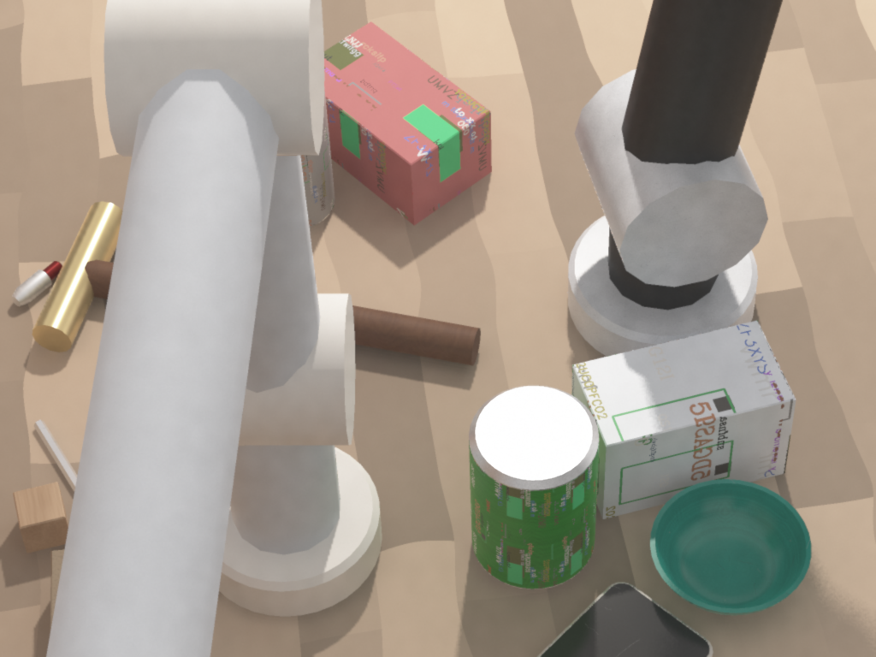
**In this image, is the bowl narrower than 0.7 feet?
[a] No [b] Yes**
b

**Estimate the distance from the camera to the box at (402, 124).
[a] 7 feet [b] 5 feet [c] 3 feet [d] 2 feet**
b

**At what distance from the camera does the bowl appear in feet? A rough figure will do.**
5 feet

**how wide is the can at (533, 486), more than 0.14 feet?
[a] No [b] Yes**
b

**From this vantage point, how far off is the can at (533, 486)?
[a] 4 feet [b] 8 feet**
a

